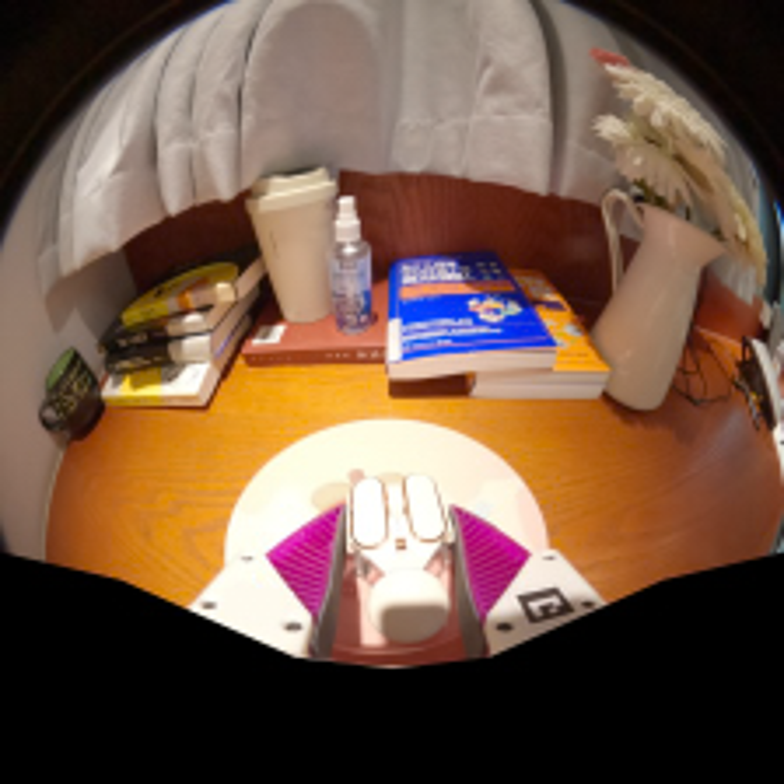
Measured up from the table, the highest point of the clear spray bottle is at 15.2 cm.
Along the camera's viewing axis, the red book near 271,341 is 30.6 cm out.
